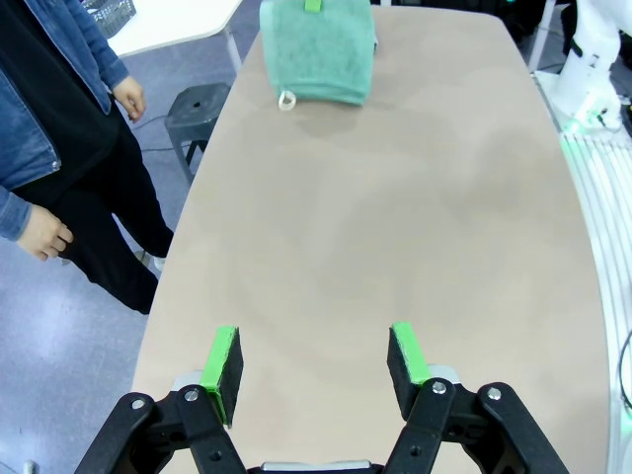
[INFO] Euclidean distance the spot at pixel (114, 392) to the grey stool @ (201, 104): 127.0 cm
[INFO] depth reading for the spot at pixel (18, 266): 163.7 cm
[INFO] dist the spot at pixel (18, 266) to the spot at pixel (197, 238): 200.3 cm
[INFO] the grey stool @ (201, 104) camera depth: 137.2 cm
[INFO] the spot at pixel (114, 392) camera range: 125.5 cm
[INFO] distance between the spot at pixel (62, 405) and the spot at pixel (597, 169): 210.3 cm
